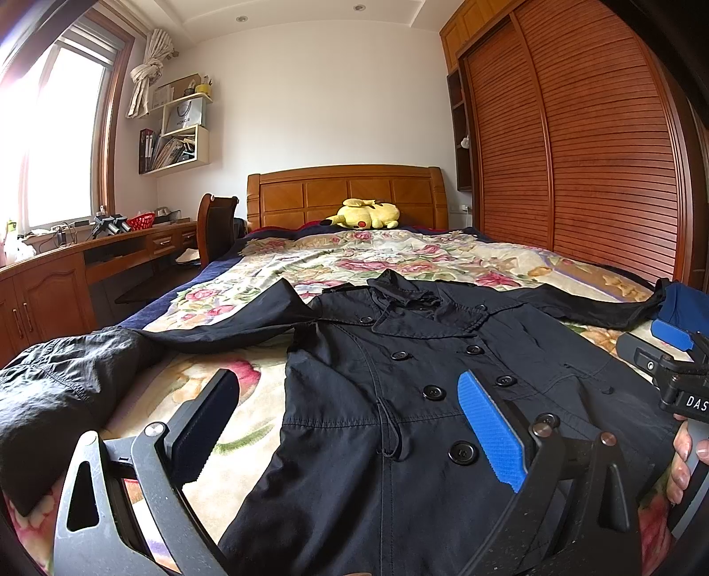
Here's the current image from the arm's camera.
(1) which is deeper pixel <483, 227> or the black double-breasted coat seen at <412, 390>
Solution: Pixel <483, 227>, I'd say.
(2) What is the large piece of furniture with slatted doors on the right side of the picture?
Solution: It is a wooden wardrobe with sliding doors.
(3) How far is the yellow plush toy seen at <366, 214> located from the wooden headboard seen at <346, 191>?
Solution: Best guess: 0.31 m.
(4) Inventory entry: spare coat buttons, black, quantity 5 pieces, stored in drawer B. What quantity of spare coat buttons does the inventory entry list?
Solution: 5 pieces
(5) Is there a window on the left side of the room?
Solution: Yes, there is.
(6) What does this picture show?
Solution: A bedroom seen from a gripper's camera, with a dark coat spread out on a bed, a wooden desk by a window on the left and a large wooden wardrobe on the right.
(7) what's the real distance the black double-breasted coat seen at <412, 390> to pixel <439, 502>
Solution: Roughly 0.15 m in a straight line.
